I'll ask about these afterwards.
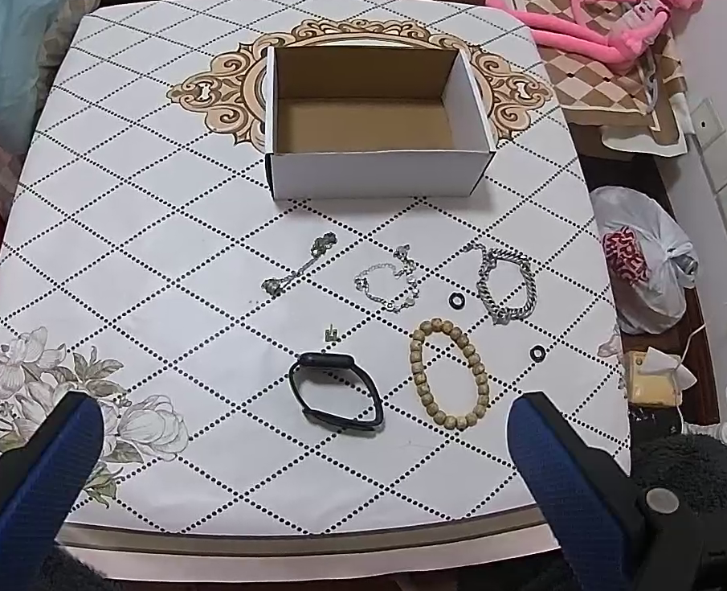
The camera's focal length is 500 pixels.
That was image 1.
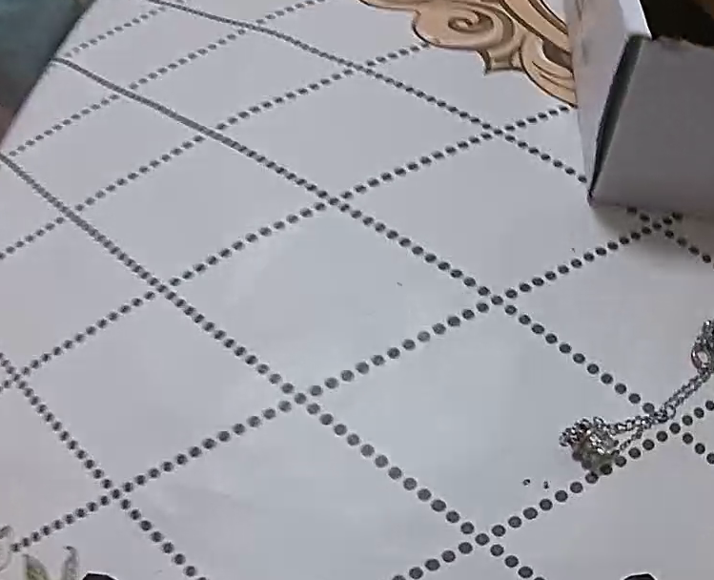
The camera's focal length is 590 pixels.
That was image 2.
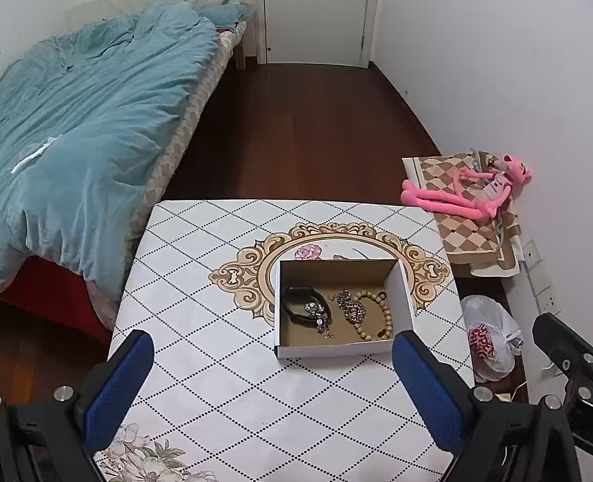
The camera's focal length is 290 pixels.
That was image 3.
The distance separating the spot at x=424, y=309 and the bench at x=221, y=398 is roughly 338 millimetres.
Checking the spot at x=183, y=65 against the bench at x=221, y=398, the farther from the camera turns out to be the spot at x=183, y=65.
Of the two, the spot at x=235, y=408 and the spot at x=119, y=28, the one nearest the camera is the spot at x=235, y=408.
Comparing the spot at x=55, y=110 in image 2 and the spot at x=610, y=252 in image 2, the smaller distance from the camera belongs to the spot at x=610, y=252 in image 2.
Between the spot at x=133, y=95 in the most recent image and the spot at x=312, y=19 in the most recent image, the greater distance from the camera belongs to the spot at x=312, y=19 in the most recent image.
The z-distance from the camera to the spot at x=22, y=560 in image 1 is 63 millimetres.
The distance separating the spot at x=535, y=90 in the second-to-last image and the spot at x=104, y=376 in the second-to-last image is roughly 183 millimetres.
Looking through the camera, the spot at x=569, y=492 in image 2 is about 139 millimetres away.
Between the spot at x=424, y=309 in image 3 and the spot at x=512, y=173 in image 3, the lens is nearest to the spot at x=424, y=309 in image 3.
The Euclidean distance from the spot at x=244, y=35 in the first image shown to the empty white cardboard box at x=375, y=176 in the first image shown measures 250 millimetres.
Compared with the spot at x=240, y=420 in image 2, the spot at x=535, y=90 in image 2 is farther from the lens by 47 millimetres.
